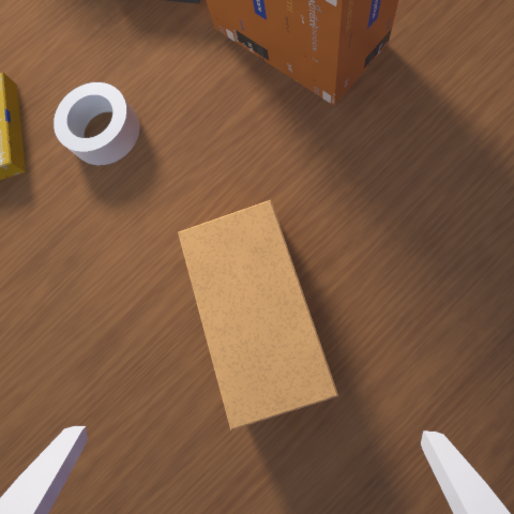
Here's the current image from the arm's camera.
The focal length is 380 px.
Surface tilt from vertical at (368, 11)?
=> 0°
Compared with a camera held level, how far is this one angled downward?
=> 74°
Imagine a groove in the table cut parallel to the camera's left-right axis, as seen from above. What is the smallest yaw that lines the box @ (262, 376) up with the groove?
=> 73°
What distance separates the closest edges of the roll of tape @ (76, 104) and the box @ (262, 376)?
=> 84 mm
